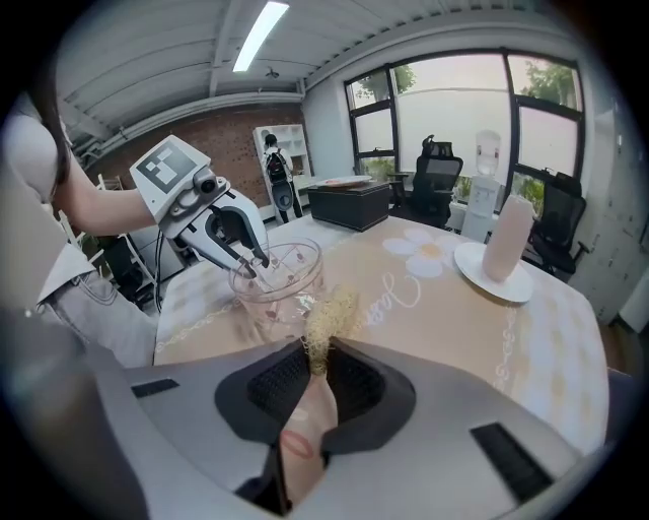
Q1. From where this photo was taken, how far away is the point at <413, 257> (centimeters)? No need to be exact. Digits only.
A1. 25

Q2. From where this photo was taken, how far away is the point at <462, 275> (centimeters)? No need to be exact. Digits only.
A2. 19

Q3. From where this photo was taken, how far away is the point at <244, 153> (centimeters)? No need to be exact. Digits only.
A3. 235

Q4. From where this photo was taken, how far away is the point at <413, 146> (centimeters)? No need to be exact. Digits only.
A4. 176

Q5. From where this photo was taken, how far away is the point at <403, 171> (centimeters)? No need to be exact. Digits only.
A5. 211

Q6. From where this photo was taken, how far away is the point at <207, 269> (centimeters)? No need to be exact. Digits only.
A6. 32

